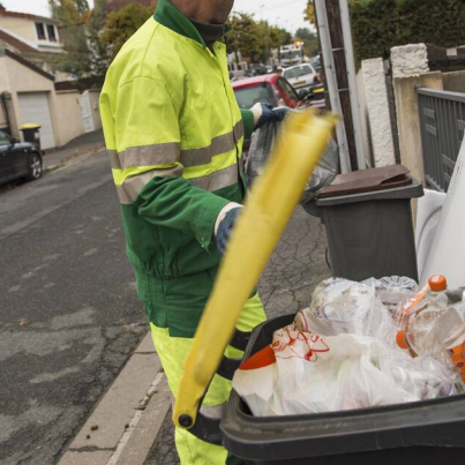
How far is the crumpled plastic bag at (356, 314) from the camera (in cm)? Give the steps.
Opposite edges: (297, 313), (398, 327)
True size ~ 27.5 cm
Apparent size = sqrt((398 - 297)**2 + (327 - 313)**2) = 102 px
Focal length ~ 690 px
Depth = focal length * true size / apparent size = 690 * 27.5 / 102 = 186.0 cm
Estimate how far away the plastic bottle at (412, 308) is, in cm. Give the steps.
Opposite edges: (436, 275), (402, 348)
True size ~ 20.6 cm
Apparent size = sqrt((436 - 402)**2 + (348 - 275)**2) = 81 px
Depth = focal length * true size / apparent size = 690 * 20.6 / 81 = 175.5 cm
